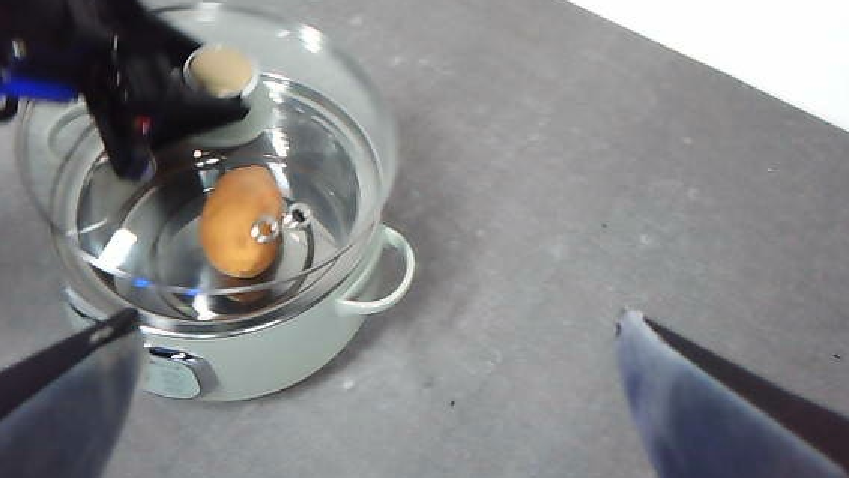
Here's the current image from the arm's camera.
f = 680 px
Does hugging the left side of the frame give less or more clearance from the orange-brown potato than hugging the right side?
Less
Reading the scene right to left like a line of text, which comes first, the orange-brown potato or the pot handle?
The pot handle
